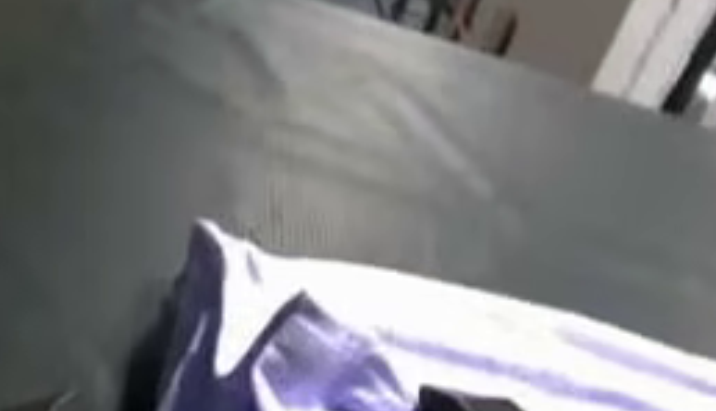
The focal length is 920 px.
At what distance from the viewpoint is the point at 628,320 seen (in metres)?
0.37

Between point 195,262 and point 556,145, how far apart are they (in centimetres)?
27.2

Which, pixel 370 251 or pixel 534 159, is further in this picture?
pixel 534 159

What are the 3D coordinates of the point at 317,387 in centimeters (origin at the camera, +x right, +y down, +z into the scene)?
(-1.2, 5.0, 25.3)

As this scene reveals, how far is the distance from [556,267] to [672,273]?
65mm

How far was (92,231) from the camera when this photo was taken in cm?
28.5

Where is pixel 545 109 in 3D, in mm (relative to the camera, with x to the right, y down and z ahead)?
(102, -53, 528)

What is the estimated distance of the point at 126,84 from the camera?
1.233 ft

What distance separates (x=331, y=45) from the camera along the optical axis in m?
0.49

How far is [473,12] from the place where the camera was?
1.87m

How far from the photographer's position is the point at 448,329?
0.29m

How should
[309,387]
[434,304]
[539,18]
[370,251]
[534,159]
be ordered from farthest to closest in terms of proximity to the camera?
1. [539,18]
2. [534,159]
3. [370,251]
4. [434,304]
5. [309,387]

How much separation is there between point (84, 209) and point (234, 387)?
0.09 metres

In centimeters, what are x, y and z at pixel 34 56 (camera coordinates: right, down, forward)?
(-13.5, -6.2, 36.6)

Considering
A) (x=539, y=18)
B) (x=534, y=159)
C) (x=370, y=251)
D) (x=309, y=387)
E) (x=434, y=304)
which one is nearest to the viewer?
(x=309, y=387)

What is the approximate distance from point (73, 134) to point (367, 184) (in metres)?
0.12

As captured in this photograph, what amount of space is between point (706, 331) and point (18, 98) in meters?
0.28

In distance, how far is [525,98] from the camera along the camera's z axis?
1.738 ft

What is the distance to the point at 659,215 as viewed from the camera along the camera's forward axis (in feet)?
1.52

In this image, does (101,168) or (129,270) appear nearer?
(129,270)

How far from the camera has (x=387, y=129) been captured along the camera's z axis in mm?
431

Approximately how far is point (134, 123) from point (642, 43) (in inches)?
43.19
